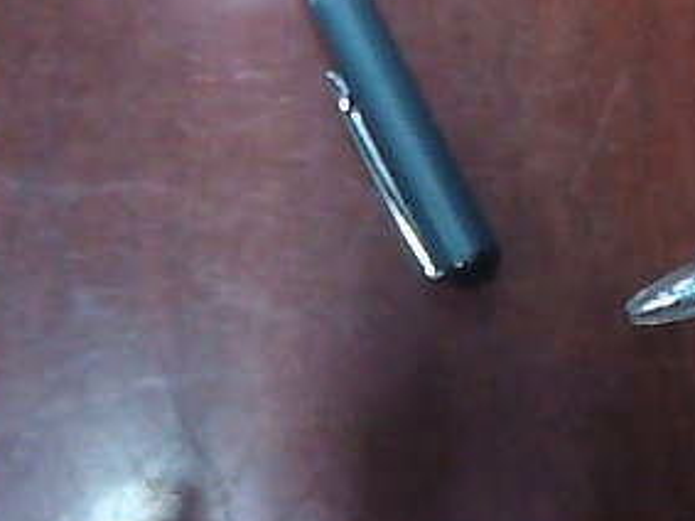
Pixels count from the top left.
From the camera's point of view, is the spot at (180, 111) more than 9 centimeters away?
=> Yes
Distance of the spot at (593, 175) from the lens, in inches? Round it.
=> 8
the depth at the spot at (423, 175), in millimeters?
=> 196
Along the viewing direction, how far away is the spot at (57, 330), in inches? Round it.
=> 8
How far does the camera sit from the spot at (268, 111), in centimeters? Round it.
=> 21
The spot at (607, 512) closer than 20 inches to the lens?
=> Yes
